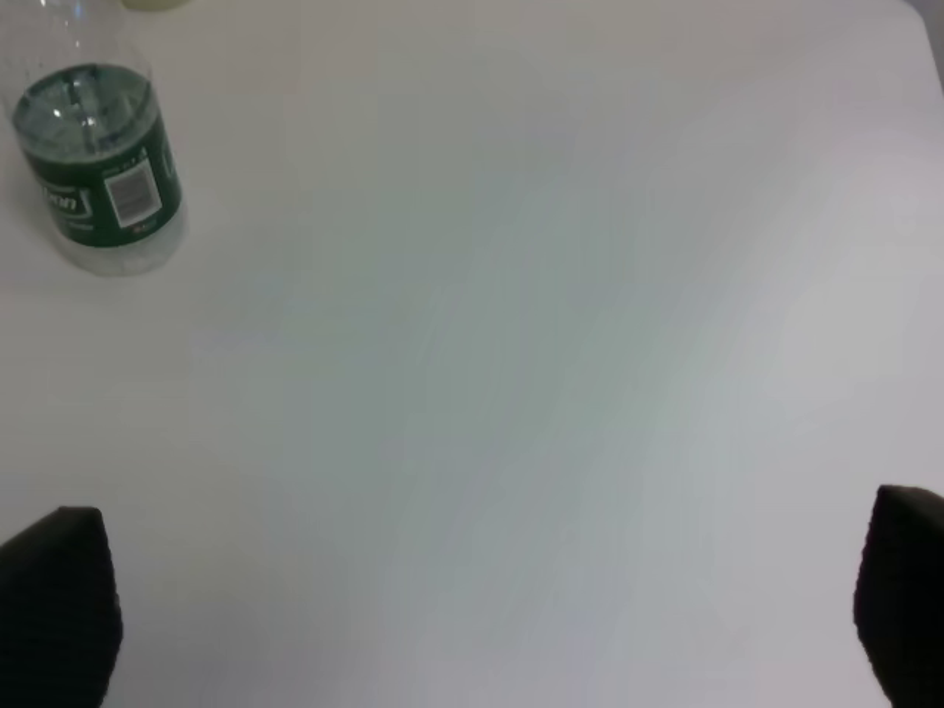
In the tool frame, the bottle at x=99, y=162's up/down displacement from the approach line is 0.01 meters up.
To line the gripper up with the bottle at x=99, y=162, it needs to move 0.15 meters left.
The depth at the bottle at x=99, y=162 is 0.36 meters.
